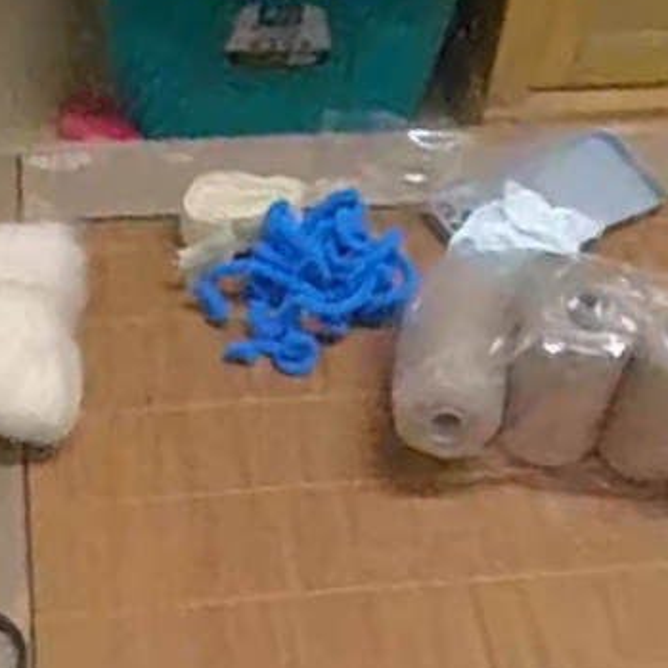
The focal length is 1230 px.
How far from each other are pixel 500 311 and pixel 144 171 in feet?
0.91

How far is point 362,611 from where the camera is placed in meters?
0.62

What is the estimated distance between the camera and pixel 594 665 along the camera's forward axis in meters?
0.61

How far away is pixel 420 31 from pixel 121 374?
0.91 meters

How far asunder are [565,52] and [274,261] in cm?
88.8

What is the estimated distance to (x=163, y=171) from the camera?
80.4cm

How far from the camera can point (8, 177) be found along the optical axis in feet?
2.55

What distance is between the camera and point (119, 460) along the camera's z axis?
658 millimetres

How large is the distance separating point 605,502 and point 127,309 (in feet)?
0.96

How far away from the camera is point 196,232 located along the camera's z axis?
0.74 m

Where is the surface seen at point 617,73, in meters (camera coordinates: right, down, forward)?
(0.338, -0.310, 1.541)

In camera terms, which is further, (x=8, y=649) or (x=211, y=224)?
(x=211, y=224)

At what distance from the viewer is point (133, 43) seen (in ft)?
4.67

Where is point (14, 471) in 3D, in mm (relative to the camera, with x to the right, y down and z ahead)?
(-172, 74, 647)

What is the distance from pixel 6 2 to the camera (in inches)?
66.11

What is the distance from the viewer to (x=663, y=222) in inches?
32.90

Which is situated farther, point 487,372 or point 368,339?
point 368,339

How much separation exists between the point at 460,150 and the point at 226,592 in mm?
357

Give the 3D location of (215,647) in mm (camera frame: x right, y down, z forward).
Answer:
(-58, 155, 596)

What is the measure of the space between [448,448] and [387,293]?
129 millimetres
